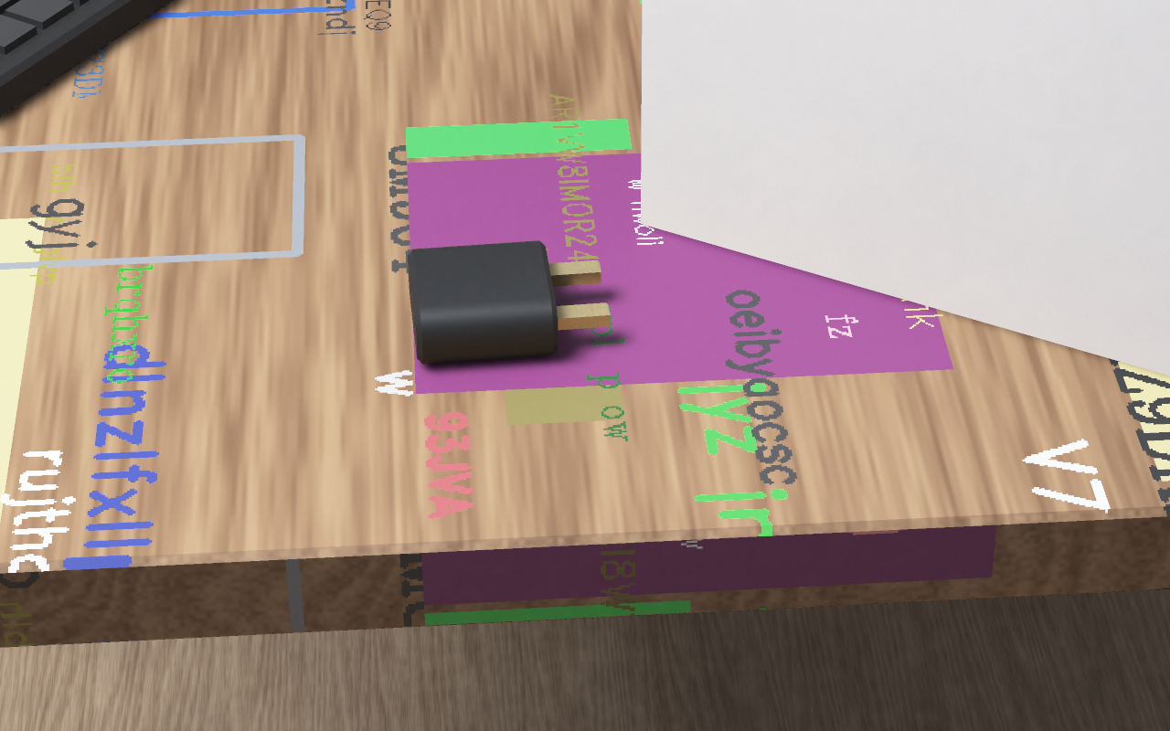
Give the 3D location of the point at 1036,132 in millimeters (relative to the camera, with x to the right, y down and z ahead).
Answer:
(124, -64, 799)

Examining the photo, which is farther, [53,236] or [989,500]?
[53,236]

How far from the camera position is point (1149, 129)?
30.73 inches

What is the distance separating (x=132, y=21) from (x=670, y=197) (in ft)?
0.719

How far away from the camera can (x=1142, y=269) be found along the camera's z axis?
806mm

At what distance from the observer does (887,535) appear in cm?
77.1

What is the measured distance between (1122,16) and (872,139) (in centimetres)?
8.9

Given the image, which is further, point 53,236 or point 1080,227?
point 53,236

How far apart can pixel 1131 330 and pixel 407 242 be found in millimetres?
218

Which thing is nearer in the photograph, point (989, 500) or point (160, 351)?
point (989, 500)

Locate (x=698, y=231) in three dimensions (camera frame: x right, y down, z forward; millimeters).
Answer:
(34, -40, 876)

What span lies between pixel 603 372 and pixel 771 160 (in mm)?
83

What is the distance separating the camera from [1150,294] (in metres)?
0.809

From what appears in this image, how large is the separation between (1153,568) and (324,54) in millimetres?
344

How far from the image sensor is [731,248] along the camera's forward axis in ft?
2.864

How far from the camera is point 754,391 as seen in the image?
81.7 cm

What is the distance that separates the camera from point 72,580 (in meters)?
0.760

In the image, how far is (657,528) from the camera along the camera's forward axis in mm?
768

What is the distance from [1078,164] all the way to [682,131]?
4.87 inches

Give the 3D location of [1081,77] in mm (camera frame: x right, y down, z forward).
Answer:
(134, -78, 782)

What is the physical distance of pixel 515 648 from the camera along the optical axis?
1.827 metres
